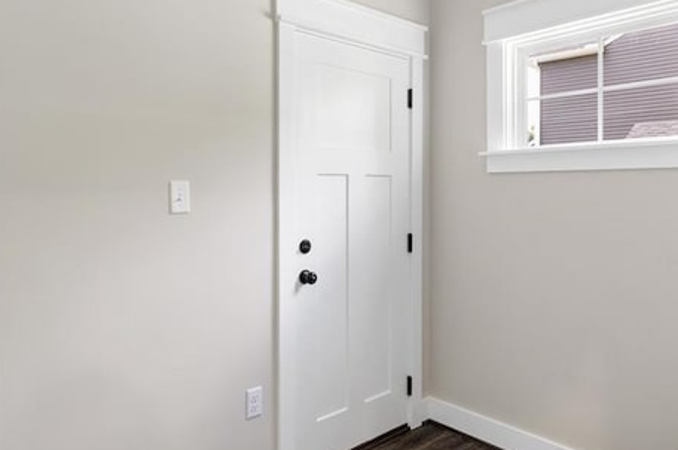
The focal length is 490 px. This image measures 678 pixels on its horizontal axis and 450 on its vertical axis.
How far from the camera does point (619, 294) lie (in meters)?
2.19

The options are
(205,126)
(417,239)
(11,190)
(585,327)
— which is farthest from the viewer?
(417,239)

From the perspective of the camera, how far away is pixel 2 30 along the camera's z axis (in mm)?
1366

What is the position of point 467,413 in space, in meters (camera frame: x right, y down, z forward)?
(0.68, 1.01, 2.72)

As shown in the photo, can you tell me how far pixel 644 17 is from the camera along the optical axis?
2138 millimetres

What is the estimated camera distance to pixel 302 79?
218 cm

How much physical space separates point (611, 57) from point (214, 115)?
1747mm

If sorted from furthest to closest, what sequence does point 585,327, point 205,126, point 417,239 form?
1. point 417,239
2. point 585,327
3. point 205,126

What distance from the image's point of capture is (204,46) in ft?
5.98

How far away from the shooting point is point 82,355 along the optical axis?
1.57 meters

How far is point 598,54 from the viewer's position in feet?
7.49

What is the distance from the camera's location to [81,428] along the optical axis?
5.15 ft

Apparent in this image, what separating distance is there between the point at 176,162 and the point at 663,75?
199 cm

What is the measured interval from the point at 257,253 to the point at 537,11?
5.62ft

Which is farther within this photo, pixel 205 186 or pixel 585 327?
pixel 585 327

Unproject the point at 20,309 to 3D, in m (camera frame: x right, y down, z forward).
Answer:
(-0.97, 0.26, 1.43)

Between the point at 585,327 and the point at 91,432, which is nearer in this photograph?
the point at 91,432

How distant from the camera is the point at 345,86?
2367mm

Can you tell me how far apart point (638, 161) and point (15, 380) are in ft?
7.86

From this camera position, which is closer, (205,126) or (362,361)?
(205,126)

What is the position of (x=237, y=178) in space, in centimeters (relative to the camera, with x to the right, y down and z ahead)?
(-41, -19, 195)

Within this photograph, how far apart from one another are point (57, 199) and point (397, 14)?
6.29ft

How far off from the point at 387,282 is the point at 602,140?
120cm
